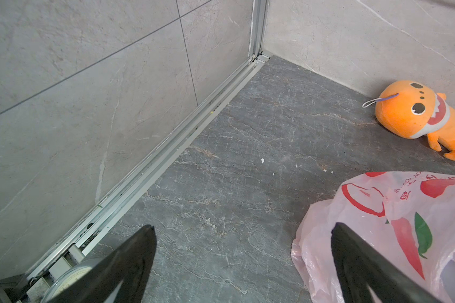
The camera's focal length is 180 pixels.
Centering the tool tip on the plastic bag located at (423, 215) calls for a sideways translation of 18.0 centimetres to the right.
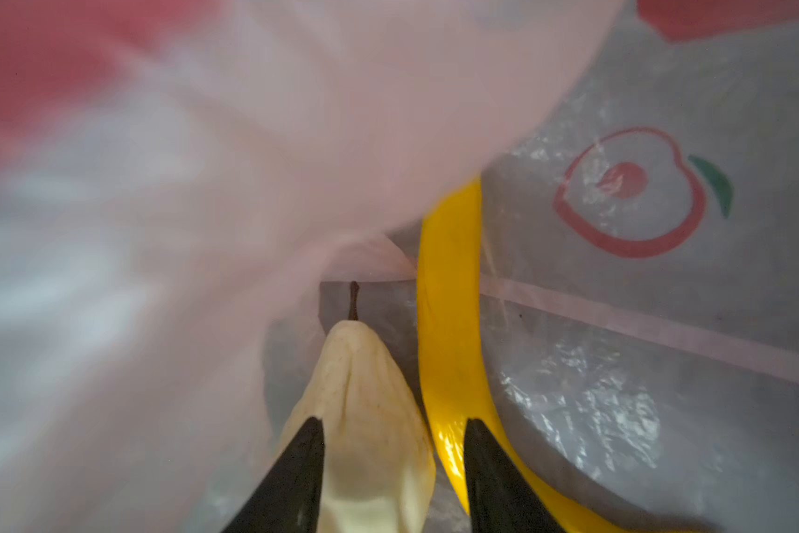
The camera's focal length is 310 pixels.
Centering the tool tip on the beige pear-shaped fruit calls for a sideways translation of 0.7 centimetres to the left.
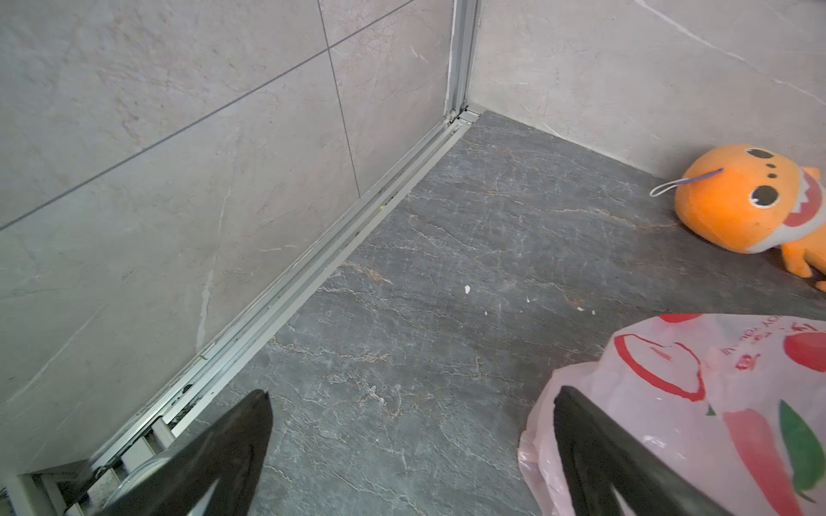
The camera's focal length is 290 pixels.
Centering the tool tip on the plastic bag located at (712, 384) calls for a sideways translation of 19.9 centimetres to the right.
